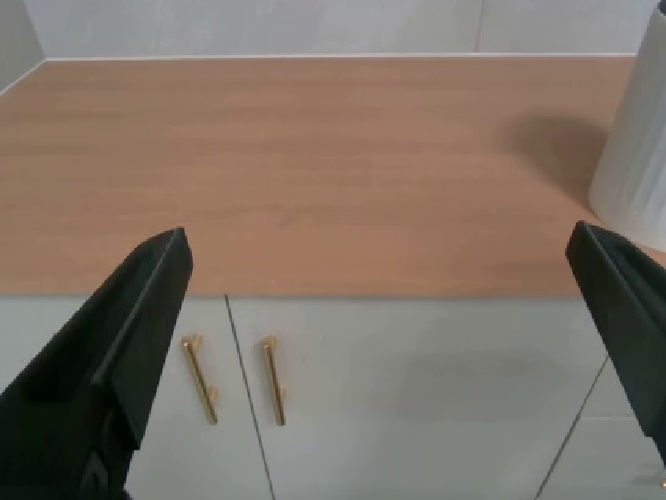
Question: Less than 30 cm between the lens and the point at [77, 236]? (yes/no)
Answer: No.

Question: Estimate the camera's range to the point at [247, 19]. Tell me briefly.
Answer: The camera is 89.9 cm from the point at [247, 19].

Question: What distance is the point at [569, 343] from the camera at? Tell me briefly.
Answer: 52.1 cm from the camera.

